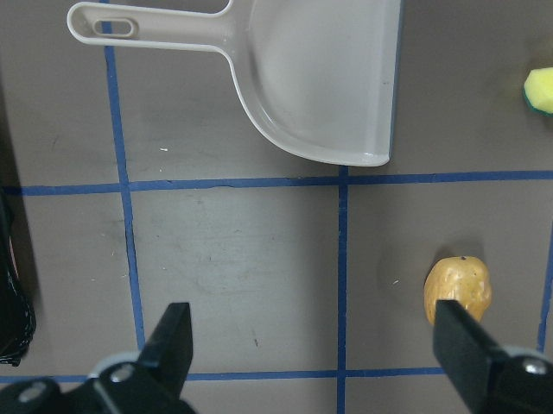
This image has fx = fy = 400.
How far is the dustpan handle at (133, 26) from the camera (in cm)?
32.9
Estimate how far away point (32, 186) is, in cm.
44.1
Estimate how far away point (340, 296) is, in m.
0.468
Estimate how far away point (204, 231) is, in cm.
45.2
